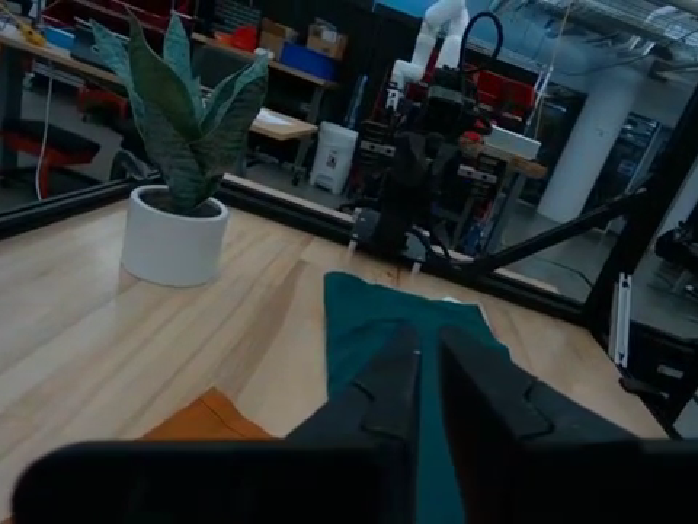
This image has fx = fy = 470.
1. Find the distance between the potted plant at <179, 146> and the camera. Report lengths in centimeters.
Estimated at 43.5 centimeters.
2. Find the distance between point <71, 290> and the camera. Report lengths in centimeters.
Estimated at 43.1 centimeters.
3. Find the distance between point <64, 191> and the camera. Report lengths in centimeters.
Estimated at 266.5 centimeters.
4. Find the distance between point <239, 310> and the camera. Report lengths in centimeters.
Estimated at 48.5 centimeters.
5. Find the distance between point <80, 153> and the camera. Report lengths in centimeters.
Estimated at 266.2 centimeters.
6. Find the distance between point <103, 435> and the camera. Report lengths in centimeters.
Estimated at 30.0 centimeters.
